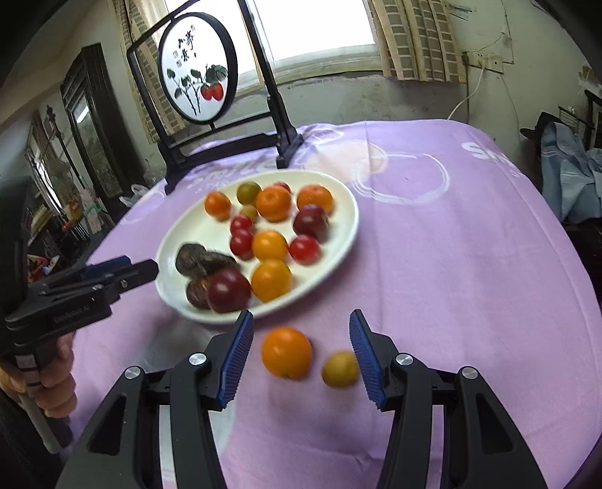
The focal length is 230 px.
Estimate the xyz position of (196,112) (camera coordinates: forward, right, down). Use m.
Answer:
(0.441, -0.257, -0.349)

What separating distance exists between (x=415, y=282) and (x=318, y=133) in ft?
1.500

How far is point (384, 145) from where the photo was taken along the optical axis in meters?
0.371

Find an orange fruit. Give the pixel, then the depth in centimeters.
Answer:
(286, 351), 14.8 centimeters

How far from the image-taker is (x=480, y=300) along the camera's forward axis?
15.2 cm

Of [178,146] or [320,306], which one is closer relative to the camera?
[320,306]

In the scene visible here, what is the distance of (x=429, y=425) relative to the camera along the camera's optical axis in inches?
1.72

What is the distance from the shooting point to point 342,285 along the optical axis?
21.1 centimetres

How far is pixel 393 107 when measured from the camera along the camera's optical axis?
2.680ft

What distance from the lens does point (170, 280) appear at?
24.3 cm

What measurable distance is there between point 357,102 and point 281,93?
0.348 m

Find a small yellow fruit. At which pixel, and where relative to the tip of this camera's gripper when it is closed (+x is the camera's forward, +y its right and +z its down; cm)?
[339,369], offset (0.9, 2.3, 3.7)

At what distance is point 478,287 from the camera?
0.161 meters

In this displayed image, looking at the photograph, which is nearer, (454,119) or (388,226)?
(388,226)

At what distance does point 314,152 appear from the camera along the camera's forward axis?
1.399 feet

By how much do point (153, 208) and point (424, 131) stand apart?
641mm

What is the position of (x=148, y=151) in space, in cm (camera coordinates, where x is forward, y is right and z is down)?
(125.2, -108.4, -74.4)

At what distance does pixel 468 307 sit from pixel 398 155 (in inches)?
11.05

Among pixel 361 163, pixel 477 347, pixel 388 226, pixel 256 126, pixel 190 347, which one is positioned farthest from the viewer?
pixel 256 126
